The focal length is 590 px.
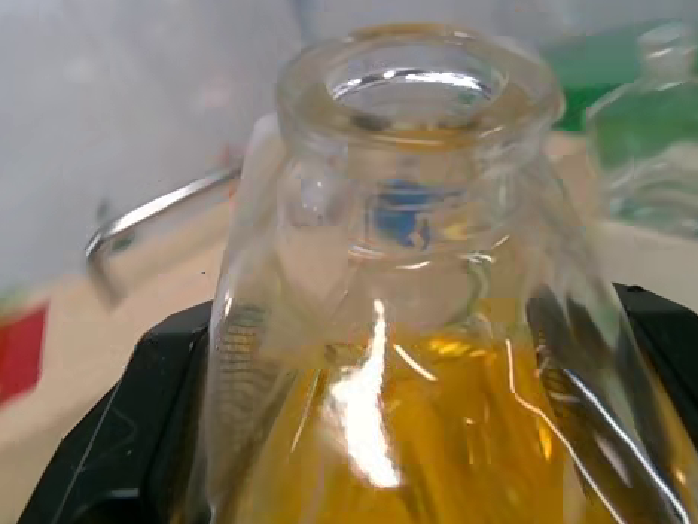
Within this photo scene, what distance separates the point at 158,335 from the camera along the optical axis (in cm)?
7.5

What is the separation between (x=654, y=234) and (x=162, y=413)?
0.383 metres

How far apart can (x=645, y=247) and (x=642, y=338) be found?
0.346m

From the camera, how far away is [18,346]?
24.0cm

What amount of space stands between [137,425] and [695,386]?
0.206 ft

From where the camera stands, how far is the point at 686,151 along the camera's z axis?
1.132 feet

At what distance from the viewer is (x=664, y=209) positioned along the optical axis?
36.6 cm

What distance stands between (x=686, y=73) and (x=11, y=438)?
0.379 metres

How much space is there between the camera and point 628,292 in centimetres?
8.0

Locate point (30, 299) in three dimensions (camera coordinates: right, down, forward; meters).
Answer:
(-0.149, 0.018, 0.272)

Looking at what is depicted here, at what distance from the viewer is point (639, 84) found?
37.0 centimetres

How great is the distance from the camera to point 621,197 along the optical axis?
39.0cm

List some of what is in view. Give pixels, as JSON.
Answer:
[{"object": "clear square glass bottle", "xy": [424, 383]}]

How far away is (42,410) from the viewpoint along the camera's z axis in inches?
7.78

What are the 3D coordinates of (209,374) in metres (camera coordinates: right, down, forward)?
(-0.017, 0.014, 0.071)
